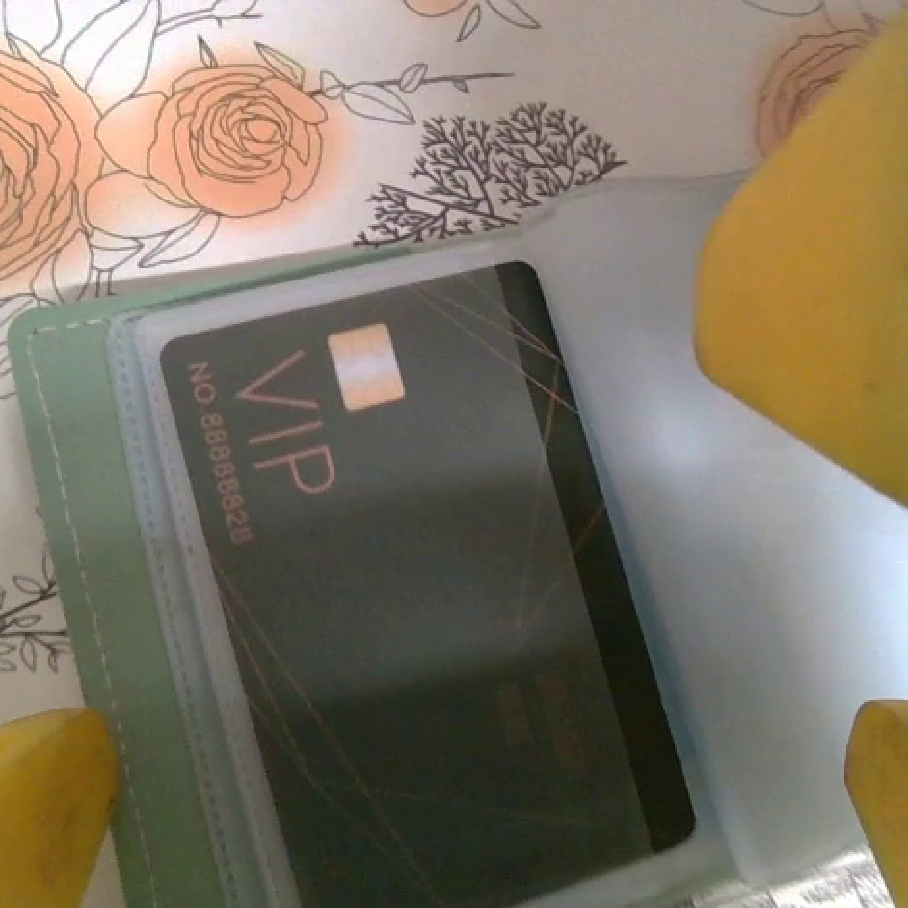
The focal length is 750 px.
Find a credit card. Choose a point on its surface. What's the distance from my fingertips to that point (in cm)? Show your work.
Where the fingertips would meet: pixel (485, 738), depth ≈ 9.4 cm
Credit card: pixel (467, 747), depth ≈ 9.8 cm
Ahead = object depth - fingertip depth = 9.8 - 9.4 = 0.4 cm
Right of the fingertips ≈ -0.2 cm
Down from the fingertips ≈ 0.3 cm
Straight-line distance = sqrt(ahead^2 + right^2 + down^2) = sqrt(0.4^2 + (-0.2)^2 + 0.3^2) = 0.5 cm
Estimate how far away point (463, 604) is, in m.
0.100
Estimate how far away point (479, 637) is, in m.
0.099
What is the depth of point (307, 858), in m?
0.094
